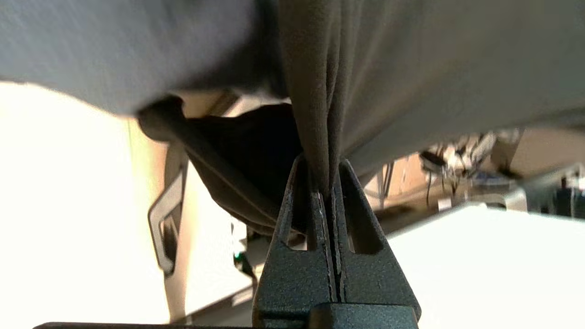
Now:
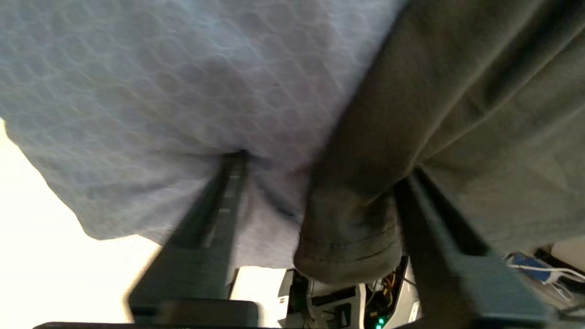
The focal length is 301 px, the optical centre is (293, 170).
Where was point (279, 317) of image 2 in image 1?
[239, 235]
